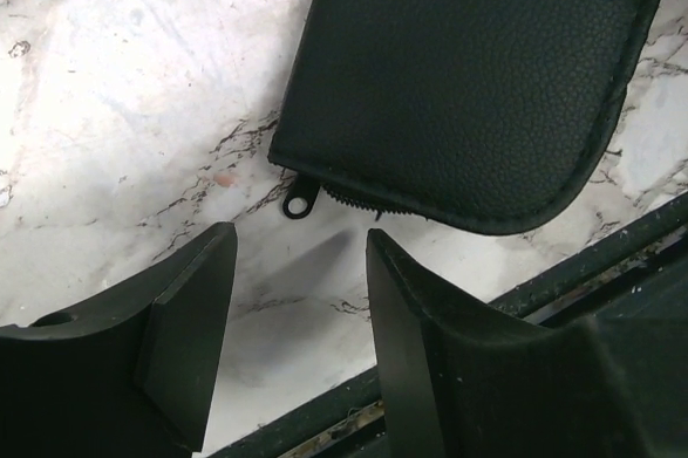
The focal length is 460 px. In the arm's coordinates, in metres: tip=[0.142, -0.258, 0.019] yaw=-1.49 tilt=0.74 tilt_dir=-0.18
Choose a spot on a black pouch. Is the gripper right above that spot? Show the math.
Black pouch: at (478, 25)
Spot straight below the gripper: (291, 233)
Error right in the picture ~ 0.045 m
Error up in the picture ~ 0.065 m
Picture right, in the arm's axes = (cos(yaw), sin(yaw)) = (cos(-1.49), sin(-1.49)) = (0.081, -0.997)
Picture up, in the arm's axes = (-sin(yaw), cos(yaw)) = (0.997, 0.081)
Move = error right * picture right + error up * picture up = 0.045 * (0.081, -0.997) + 0.065 * (0.997, 0.081) = (0.068, -0.040) m
Goal = tip + move = (0.142, -0.258) + (0.068, -0.040) = (0.210, -0.298) m
Length of the move = sqrt(0.068**2 + (-0.040)**2) = 0.079 m
Lined up (within 0.02 m)? 0.079 >= 0.02, so no
